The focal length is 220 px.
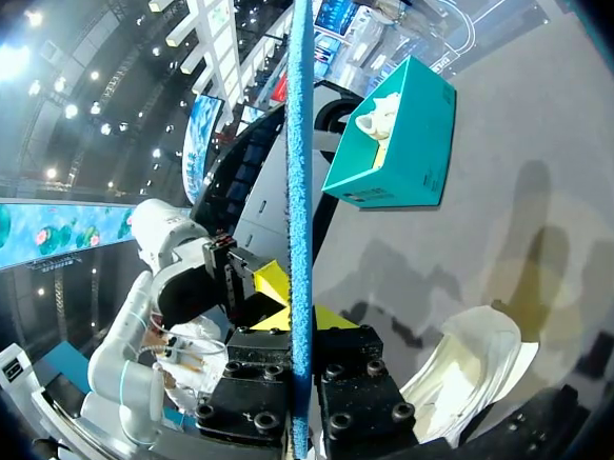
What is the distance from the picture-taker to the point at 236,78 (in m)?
6.150

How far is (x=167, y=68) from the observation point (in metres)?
4.059

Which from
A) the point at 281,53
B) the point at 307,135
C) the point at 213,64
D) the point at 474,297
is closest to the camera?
the point at 307,135

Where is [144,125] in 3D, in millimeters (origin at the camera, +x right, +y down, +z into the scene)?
(-4507, -2881, 4497)

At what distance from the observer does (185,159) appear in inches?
238.08

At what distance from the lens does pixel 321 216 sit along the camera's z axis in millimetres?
2737

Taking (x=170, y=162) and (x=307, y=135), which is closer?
(x=307, y=135)

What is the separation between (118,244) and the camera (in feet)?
16.689

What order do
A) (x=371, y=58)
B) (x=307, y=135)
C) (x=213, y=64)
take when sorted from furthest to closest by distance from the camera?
(x=213, y=64) > (x=371, y=58) > (x=307, y=135)

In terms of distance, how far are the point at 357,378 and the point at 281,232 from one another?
252.1 centimetres

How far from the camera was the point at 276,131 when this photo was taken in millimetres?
2554

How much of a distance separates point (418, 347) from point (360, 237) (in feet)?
1.288

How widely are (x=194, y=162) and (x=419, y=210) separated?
7.144 meters

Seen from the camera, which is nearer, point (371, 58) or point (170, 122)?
point (371, 58)

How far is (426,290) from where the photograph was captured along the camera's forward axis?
0.318 meters

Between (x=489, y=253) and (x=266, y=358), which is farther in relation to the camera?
(x=489, y=253)

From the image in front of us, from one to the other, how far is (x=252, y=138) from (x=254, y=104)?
5187 millimetres

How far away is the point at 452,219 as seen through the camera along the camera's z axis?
0.313 m

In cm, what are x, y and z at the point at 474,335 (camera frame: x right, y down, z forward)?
(12.7, 8.0, 12.0)

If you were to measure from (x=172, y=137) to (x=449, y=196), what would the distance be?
7.588 m

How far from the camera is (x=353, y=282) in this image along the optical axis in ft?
1.876

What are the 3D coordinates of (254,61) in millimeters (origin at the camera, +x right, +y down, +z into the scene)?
(-1885, -6052, 6203)

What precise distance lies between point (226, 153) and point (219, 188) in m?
0.445
